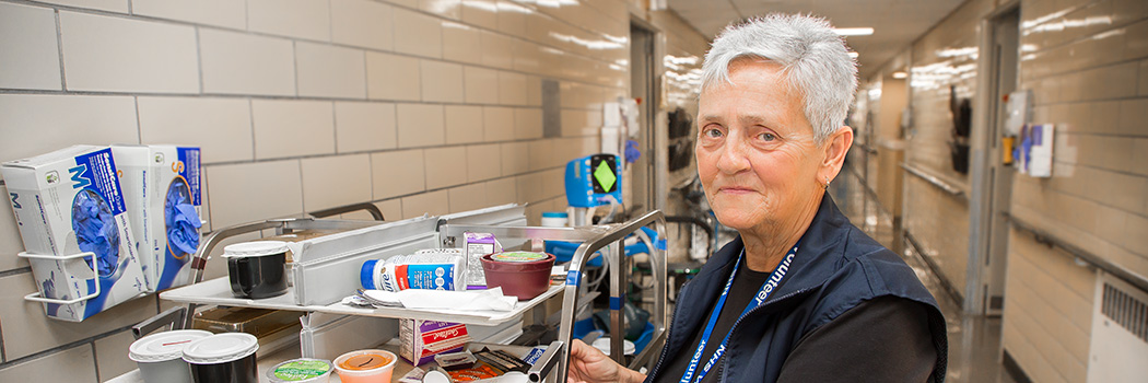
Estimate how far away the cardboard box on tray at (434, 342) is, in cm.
143.8
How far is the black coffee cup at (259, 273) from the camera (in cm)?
127.1
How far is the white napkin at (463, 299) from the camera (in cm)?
115.0
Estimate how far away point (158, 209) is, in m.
1.536
